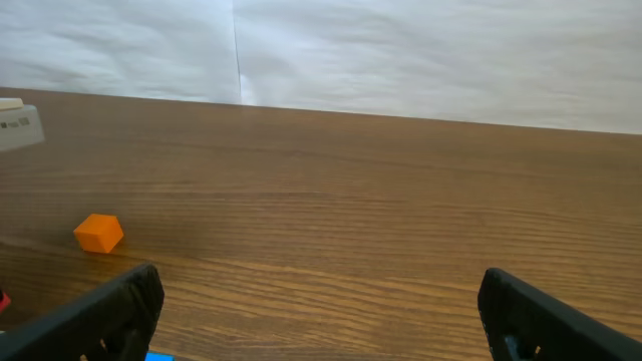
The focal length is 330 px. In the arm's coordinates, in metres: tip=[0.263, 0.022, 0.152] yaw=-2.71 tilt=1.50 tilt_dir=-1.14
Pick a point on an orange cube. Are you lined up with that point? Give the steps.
Orange cube: at (98, 231)
Where the gripper would land if lowered vertically: below the picture
Gap right in the picture ≈ -0.211 m
Gap up in the picture ≈ 0.168 m
Picture right, in the arm's axes = (cos(yaw), sin(yaw)) = (cos(-2.71), sin(-2.71)) = (-0.908, -0.418)
Picture up, in the arm's axes = (-sin(yaw), cos(yaw)) = (0.418, -0.908)
Move = gap right · picture right + gap up · picture up = -0.211 · (-0.908, -0.418) + 0.168 · (0.418, -0.908) = (0.262, -0.064) m
Target = tip + move = (0.263, 0.022) + (0.262, -0.064) = (0.525, -0.042) m
Distance to move = √(0.262² + (-0.064)²) = 0.270 m
Lined up (within 0.02 m)? 0.270 ≥ 0.02, so no
